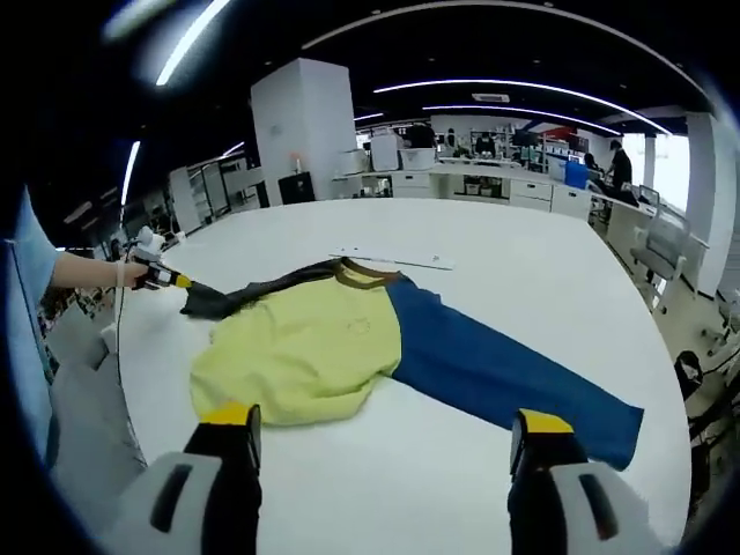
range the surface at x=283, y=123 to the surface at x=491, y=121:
531.0 centimeters
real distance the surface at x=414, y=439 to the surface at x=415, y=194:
237.1 centimeters
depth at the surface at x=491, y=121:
468.9 centimeters
